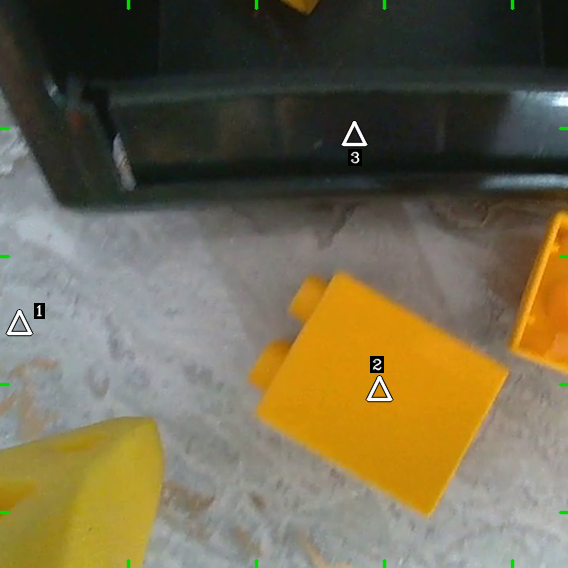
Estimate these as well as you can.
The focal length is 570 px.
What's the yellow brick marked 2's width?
3.8 cm
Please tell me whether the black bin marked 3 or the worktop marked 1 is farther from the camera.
the worktop
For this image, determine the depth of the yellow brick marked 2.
10.8 cm
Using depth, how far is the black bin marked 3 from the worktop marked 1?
9.5 cm
